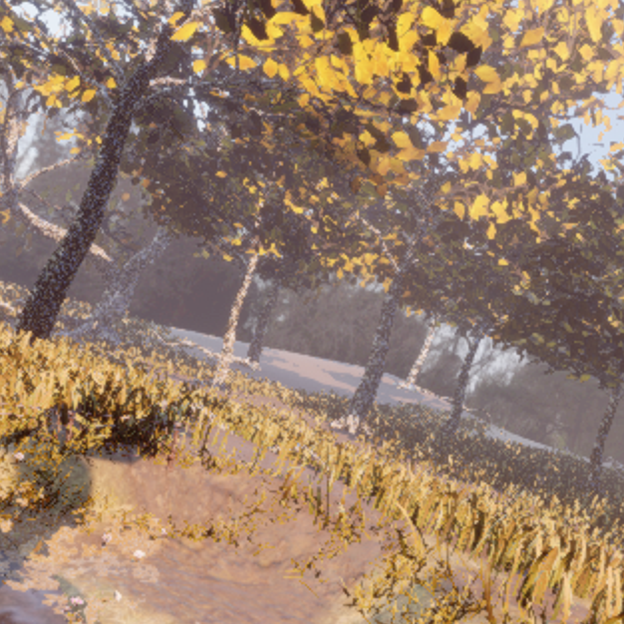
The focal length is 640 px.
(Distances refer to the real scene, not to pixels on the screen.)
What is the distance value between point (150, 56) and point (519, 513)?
68.4 feet

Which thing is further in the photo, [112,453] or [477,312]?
[477,312]

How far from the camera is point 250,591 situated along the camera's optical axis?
10.8 m

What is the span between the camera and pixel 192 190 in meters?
43.5

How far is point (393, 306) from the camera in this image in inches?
1851

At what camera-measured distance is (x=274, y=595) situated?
10815mm

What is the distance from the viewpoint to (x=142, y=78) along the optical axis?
24996mm

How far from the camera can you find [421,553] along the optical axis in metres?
11.3

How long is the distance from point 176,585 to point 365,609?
128 inches

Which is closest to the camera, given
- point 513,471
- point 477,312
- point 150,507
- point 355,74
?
point 150,507

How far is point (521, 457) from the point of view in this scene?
4321 centimetres

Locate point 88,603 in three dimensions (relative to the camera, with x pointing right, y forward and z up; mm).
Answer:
(-3143, 8686, -4148)

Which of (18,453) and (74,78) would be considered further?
(74,78)

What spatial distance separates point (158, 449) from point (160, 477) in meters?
0.57

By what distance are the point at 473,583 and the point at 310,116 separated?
20.8 meters

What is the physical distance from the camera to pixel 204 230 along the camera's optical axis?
44889 millimetres

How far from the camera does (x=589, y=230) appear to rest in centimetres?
3710

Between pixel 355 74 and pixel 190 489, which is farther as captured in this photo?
pixel 355 74

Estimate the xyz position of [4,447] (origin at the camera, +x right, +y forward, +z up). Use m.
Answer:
(-5.47, 11.40, -2.49)

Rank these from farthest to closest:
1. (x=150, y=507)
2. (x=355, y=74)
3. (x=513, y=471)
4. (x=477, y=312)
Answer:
(x=477, y=312) > (x=513, y=471) > (x=355, y=74) > (x=150, y=507)

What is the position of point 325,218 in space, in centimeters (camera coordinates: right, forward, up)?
(103, 4287, 583)

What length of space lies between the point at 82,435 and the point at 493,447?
1547 inches

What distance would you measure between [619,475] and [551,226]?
1989 centimetres
